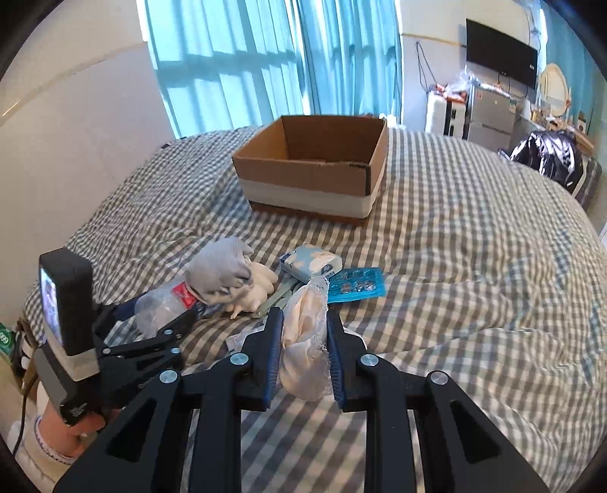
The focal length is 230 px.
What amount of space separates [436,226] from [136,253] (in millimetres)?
547

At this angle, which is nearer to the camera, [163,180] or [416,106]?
[163,180]

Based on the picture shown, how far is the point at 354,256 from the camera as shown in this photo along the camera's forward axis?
1.043 feet

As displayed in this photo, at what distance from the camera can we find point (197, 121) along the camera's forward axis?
0.947 m

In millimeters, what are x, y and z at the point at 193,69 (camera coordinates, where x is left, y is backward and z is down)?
(531, -775, -900)

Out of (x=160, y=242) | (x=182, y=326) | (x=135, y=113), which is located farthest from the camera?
(x=135, y=113)

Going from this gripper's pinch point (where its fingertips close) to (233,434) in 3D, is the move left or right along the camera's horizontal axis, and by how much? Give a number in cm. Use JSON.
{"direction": "left", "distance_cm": 1.8}

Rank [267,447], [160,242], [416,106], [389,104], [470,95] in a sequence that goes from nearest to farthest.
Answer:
[267,447]
[160,242]
[470,95]
[416,106]
[389,104]

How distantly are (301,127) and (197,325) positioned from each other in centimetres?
40.9

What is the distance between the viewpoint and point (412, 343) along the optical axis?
0.683 feet

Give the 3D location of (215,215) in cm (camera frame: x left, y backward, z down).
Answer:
(16.7, -42.2, -7.4)

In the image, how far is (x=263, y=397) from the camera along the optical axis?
6.0 centimetres

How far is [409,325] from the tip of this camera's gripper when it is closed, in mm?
145

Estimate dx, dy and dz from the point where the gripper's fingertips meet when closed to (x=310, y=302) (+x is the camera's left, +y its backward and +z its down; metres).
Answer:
(-0.003, 0.009, -0.012)

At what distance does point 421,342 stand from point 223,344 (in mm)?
212

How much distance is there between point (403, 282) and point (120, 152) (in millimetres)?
885

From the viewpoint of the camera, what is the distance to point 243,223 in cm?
40.7

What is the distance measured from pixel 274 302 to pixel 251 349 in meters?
0.198

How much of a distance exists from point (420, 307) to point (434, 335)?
0.116ft

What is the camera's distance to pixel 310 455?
11.3 centimetres

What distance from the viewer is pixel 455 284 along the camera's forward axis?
24.3 cm

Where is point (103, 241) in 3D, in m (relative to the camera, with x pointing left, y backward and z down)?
(0.529, -0.451, -0.037)

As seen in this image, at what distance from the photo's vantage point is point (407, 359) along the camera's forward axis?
0.193 meters

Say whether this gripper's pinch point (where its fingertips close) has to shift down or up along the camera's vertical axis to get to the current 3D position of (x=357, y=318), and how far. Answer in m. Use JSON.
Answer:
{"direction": "down", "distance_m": 0.032}

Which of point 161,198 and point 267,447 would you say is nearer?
point 267,447

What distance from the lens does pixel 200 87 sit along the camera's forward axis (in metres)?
0.867

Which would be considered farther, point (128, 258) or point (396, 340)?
point (128, 258)
